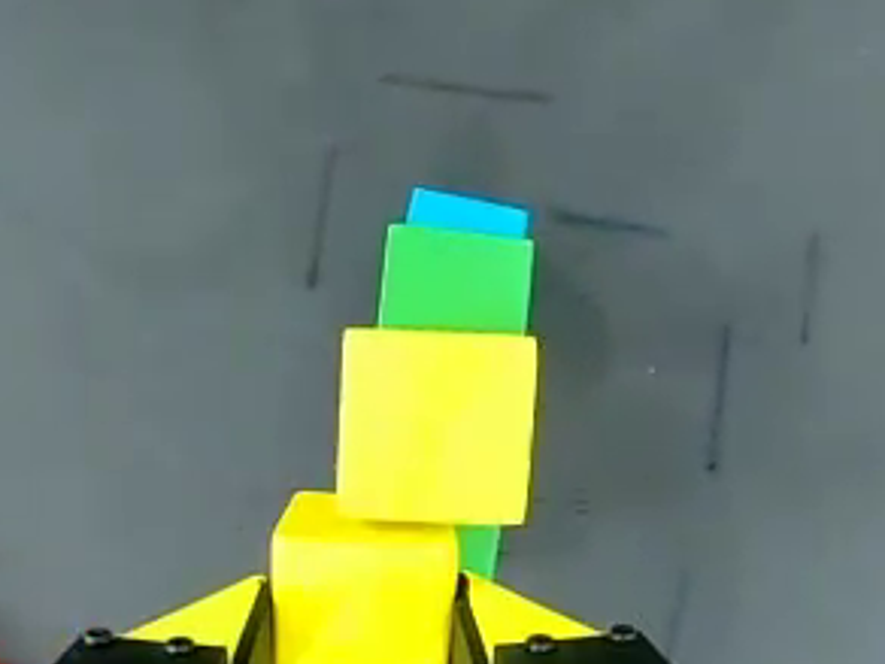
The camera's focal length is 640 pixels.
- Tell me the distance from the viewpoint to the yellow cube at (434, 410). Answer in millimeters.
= 98
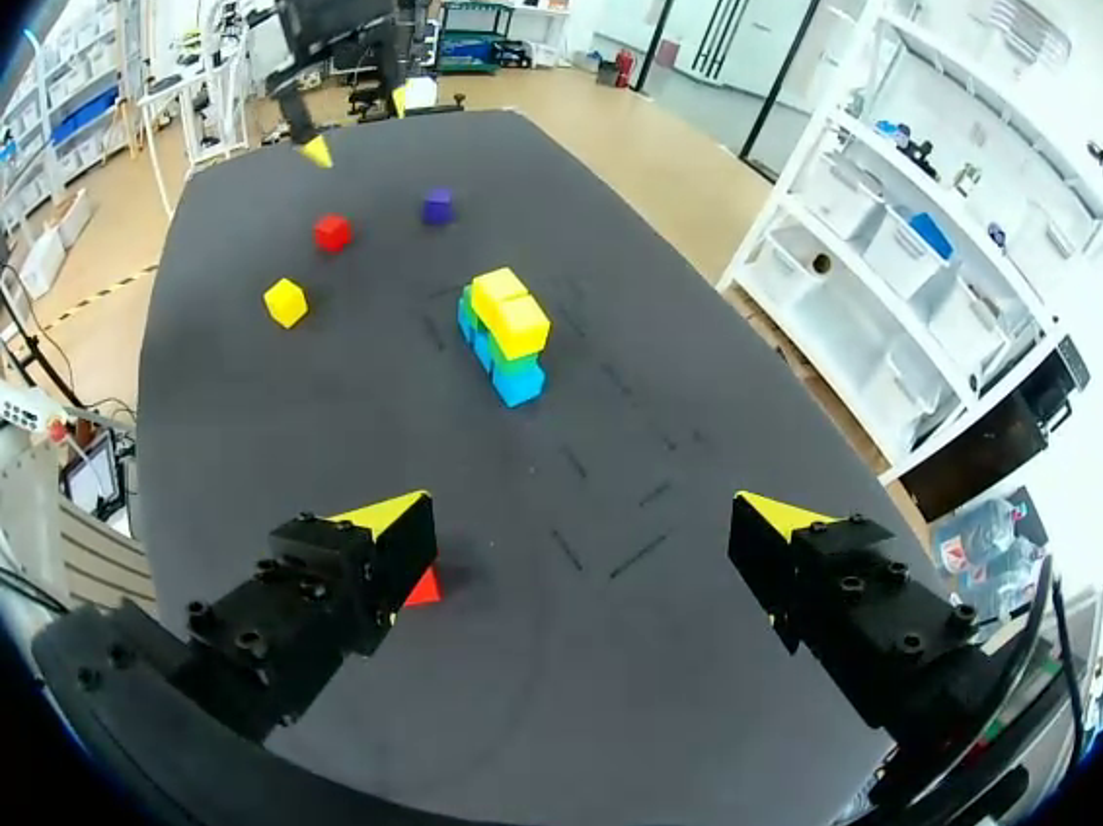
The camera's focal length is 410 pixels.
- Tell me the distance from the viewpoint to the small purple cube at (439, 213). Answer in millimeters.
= 450
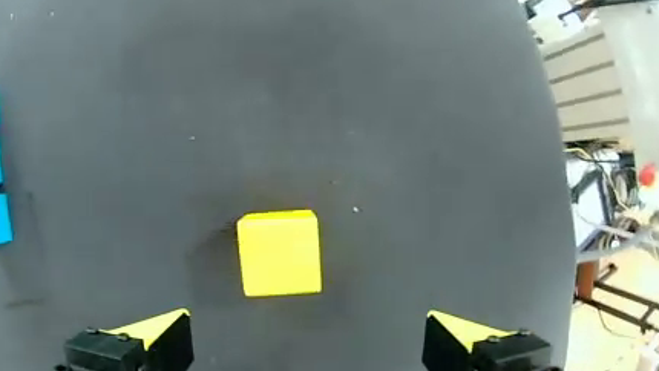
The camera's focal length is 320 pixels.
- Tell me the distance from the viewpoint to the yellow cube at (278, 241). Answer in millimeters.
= 120
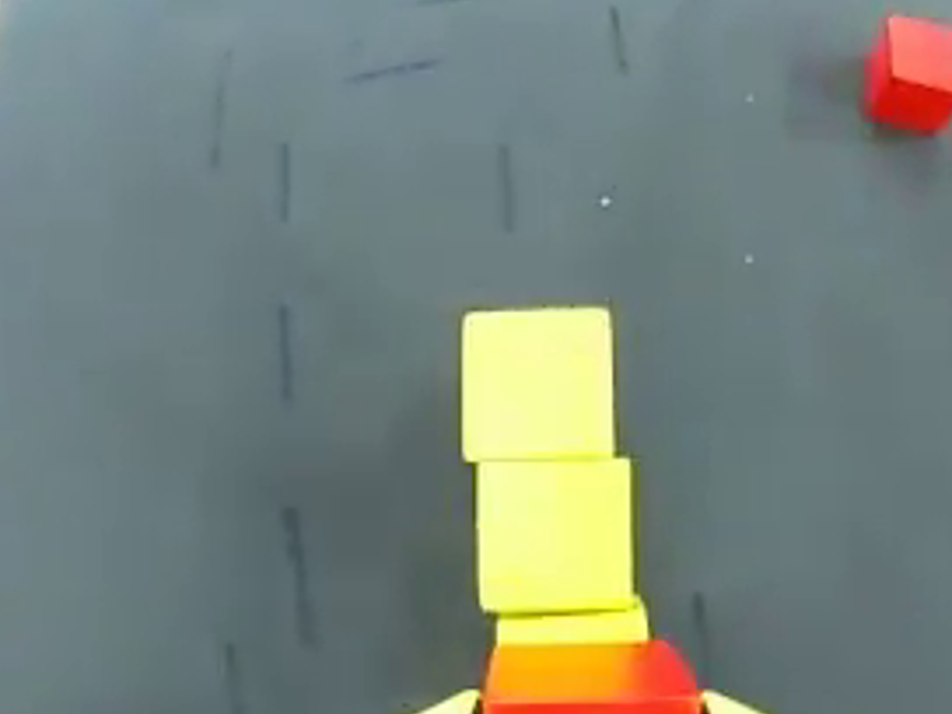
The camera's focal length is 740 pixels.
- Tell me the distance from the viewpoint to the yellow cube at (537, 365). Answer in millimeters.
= 149
